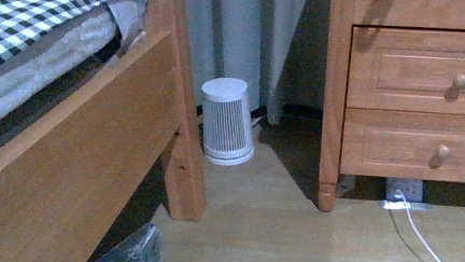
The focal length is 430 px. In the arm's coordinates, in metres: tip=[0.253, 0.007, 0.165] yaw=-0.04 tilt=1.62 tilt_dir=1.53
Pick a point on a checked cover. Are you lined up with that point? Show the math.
Checked cover: at (24, 9)
Spot straight below the gripper: below the picture
Offset right in the picture ~ -0.267 m
Offset up in the picture ~ 0.349 m
Picture right, in the arm's axes = (cos(yaw), sin(yaw)) = (cos(-0.04), sin(-0.04)) = (0.999, -0.040)
Picture up, in the arm's axes = (-sin(yaw), cos(yaw)) = (0.040, 0.999)
Move = offset right * picture right + offset up * picture up = -0.267 * (0.999, -0.040) + 0.349 * (0.040, 0.999) = (-0.253, 0.359) m
Target = tip + move = (0.253, 0.007) + (-0.253, 0.359) = (0.000, 0.366) m
Distance to move = sqrt((-0.253)**2 + 0.359**2) = 0.439 m
Lined up (within 0.02 m)? 0.439 >= 0.02, so no
